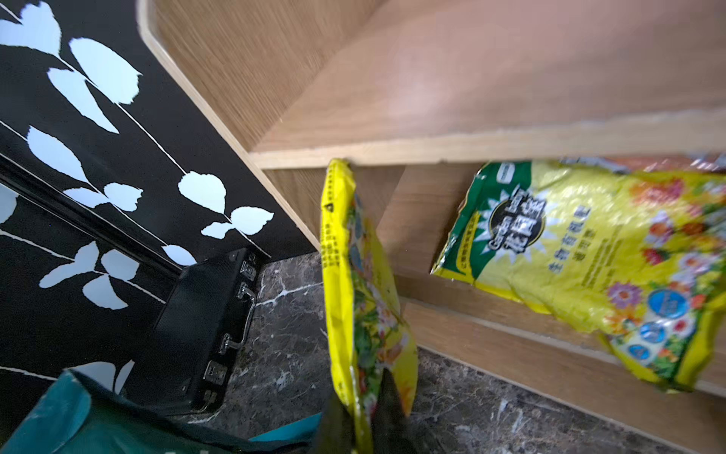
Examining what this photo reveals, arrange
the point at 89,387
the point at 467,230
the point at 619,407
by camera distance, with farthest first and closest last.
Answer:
1. the point at 619,407
2. the point at 467,230
3. the point at 89,387

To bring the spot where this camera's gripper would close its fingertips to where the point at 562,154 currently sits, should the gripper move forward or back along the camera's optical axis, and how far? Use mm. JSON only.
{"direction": "back", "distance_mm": 19}

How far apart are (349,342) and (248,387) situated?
0.453 m

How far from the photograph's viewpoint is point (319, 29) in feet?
0.610

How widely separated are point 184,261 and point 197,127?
42.1 centimetres

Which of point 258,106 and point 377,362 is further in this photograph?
point 258,106

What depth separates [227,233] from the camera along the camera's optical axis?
23.21 inches

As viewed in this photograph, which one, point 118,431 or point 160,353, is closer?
point 118,431

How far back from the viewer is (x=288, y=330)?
468 millimetres

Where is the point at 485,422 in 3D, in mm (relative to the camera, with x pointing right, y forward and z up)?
(143, 287, -199)

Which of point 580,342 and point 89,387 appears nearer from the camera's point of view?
point 89,387

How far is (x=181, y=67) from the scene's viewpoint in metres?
0.122

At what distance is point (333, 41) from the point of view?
0.199 m

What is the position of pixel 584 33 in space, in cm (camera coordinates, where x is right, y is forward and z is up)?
(8.4, 9.5, 7.0)

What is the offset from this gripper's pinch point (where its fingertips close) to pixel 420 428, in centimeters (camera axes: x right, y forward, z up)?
(7.3, 21.3, -16.9)

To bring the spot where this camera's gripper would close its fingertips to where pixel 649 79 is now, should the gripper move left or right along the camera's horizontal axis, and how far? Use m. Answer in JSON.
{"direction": "right", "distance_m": 0.081}

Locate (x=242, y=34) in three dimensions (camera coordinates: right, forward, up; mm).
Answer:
(-66, 143, 105)

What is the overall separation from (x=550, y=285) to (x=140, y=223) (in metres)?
0.753

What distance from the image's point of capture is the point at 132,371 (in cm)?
48.6

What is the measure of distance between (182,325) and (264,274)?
0.176m

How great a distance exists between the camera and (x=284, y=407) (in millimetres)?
387

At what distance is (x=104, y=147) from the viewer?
0.442m

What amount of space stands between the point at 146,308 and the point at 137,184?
323mm

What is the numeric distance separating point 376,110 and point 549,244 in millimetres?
144

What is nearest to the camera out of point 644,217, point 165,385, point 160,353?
point 644,217

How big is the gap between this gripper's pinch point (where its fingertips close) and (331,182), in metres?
0.070

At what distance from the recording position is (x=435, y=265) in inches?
8.83
